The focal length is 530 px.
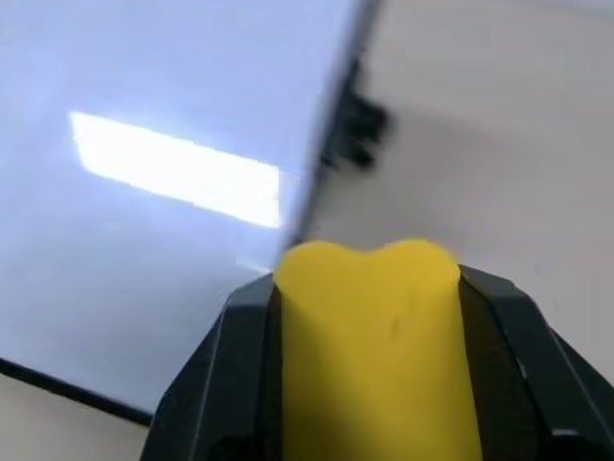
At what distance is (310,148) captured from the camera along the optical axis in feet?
0.529

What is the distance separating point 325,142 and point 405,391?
9.6 centimetres

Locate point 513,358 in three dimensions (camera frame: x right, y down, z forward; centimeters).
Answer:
(2.7, 1.7, 6.7)

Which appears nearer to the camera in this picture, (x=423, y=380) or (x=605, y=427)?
(x=605, y=427)

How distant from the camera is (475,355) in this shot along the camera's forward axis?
80 mm

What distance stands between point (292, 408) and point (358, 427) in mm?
11

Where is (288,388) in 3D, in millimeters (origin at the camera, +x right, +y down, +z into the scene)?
(-3, 25, 82)

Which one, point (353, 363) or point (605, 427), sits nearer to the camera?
point (605, 427)

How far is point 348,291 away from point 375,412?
0.020m

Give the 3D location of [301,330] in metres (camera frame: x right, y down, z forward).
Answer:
(-0.001, 0.016, 0.086)

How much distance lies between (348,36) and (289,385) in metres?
0.119

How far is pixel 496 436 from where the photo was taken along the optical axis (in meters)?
0.071

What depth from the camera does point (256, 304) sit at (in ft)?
0.264

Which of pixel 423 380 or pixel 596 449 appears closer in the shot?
pixel 596 449

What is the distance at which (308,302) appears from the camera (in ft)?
0.288

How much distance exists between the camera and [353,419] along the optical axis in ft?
0.261

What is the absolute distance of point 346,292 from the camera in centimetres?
8.8

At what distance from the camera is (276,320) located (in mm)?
83

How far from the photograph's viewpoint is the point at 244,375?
0.215ft
